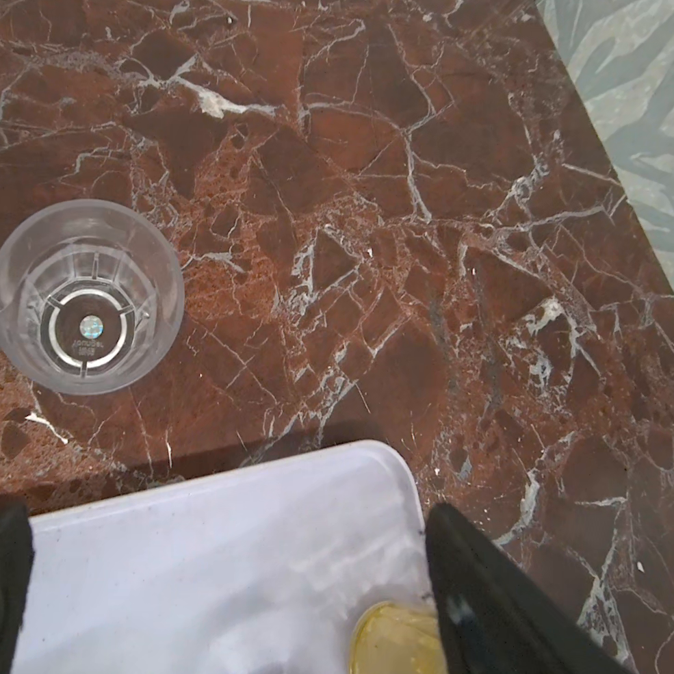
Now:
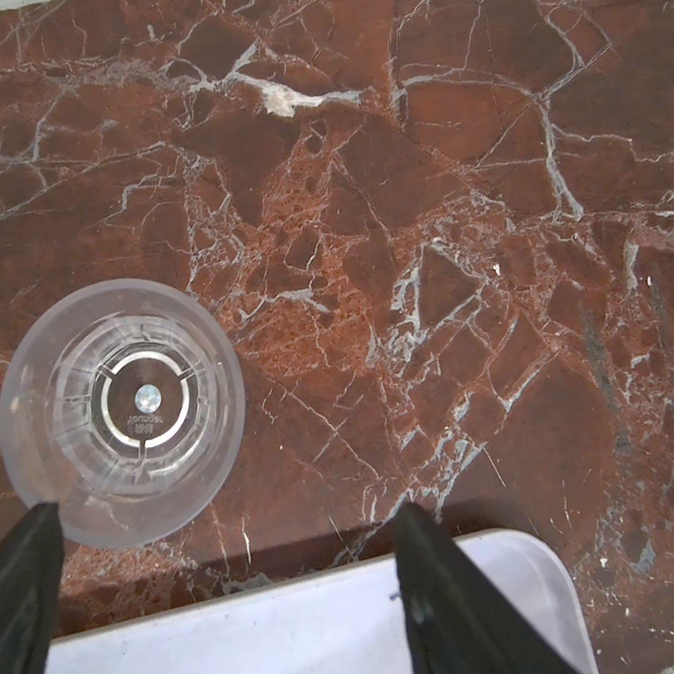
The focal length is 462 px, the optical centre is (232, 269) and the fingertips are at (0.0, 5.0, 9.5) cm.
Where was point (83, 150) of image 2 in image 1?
[43, 118]
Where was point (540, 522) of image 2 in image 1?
[394, 441]
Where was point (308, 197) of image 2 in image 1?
[232, 182]
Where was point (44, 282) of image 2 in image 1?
[1, 224]
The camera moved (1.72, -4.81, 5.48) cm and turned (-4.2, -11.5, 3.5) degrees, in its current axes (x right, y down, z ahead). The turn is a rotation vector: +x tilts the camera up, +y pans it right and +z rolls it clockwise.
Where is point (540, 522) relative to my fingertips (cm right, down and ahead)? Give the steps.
Same point in image 1: (394, 441)
Lens distortion: small
With the camera's turn undone = (394, 441) rotated by (4.2, 11.5, -3.5) degrees = (512, 404)
Disparity in y = 404 - 522 = -118 px
Pixels from centre = 404 - 269 = 135 px
Depth = (focal length · move down - pixels from centre · move ahead) / disparity = (462 · (-4.81) - 135 · 5.48) / (-118) = (-2222.22 - 739.8) / (-118) = -2962.02 / (-118) = 25.1 cm
Right of the camera ≈ 16.8 cm
Down from the camera ≈ 12.9 cm
From the fingertips = (right, down, depth) - fingertips = (16.8, 12.9, 25.1) - (0.0, 5.0, 9.5) = (16.8, 7.9, 15.6) cm
Between the fingers? no
